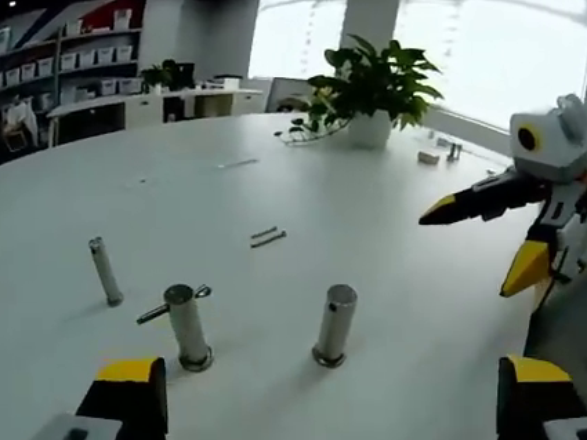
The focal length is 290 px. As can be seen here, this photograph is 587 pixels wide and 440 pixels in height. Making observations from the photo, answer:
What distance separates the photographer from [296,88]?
2059 mm

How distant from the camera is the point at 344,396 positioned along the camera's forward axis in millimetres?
173

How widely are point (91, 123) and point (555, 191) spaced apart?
4.40m

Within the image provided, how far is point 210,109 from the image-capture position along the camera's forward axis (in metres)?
3.46

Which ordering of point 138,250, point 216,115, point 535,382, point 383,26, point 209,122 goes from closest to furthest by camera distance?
point 535,382, point 138,250, point 209,122, point 383,26, point 216,115

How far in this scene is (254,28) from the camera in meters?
3.75

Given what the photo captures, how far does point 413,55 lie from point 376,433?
88.8 centimetres

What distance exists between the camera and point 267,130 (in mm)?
949

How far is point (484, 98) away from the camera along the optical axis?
1.85 m

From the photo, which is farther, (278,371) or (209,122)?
(209,122)

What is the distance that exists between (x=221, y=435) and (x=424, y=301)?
226 millimetres

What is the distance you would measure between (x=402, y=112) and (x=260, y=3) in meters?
4.19

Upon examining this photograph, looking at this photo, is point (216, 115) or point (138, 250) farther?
point (216, 115)

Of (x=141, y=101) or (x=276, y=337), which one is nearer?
(x=276, y=337)

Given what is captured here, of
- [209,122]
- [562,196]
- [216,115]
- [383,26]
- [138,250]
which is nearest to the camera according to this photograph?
[562,196]

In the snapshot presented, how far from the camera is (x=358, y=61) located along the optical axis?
782 mm

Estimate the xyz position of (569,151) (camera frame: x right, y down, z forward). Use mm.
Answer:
(228, -64, 157)

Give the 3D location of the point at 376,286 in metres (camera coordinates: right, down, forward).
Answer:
(0.085, 0.068, 0.286)

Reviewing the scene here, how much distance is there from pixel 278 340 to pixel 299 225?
19.2 cm

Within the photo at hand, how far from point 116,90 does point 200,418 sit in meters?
5.34

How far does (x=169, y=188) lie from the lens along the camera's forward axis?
45.8 centimetres

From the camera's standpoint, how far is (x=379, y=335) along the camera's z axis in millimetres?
225

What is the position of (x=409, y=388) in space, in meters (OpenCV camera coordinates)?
(0.083, 0.125, 0.178)
